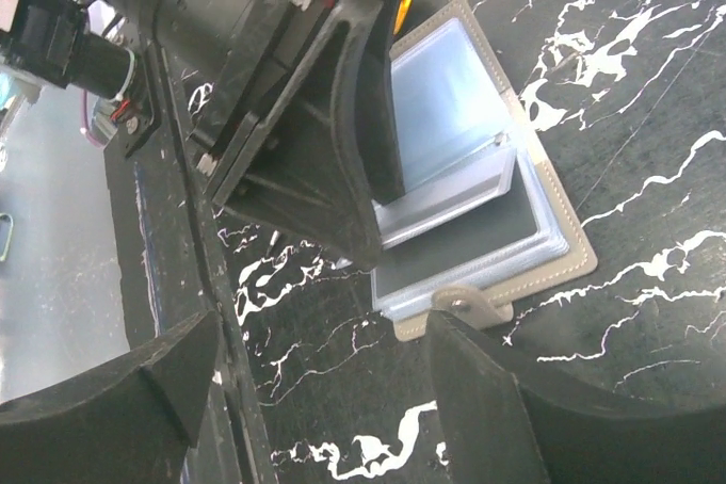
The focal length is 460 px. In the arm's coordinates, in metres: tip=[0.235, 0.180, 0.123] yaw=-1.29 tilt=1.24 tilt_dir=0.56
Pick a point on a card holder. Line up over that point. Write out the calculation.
Card holder: pixel (468, 260)
Spot straight below the gripper: (460, 343)
Gap right in the image ≈ 0.013 m
Gap up in the image ≈ 0.038 m
Image right, in the arm's axes = (cos(yaw), sin(yaw)) = (cos(-1.29), sin(-1.29)) = (0.277, -0.961)
Image up, in the arm's axes = (-sin(yaw), cos(yaw)) = (0.961, 0.277)
Move = gap right × image right + gap up × image up = 0.013 × (0.277, -0.961) + 0.038 × (0.961, 0.277) = (0.040, -0.002) m
Target = tip + move = (0.235, 0.180) + (0.040, -0.002) = (0.275, 0.178) m
Length of the move = √(0.040² + (-0.002)²) = 0.040 m
Lined up to begin with (within 0.02 m)? 0.040 ≥ 0.02, so no
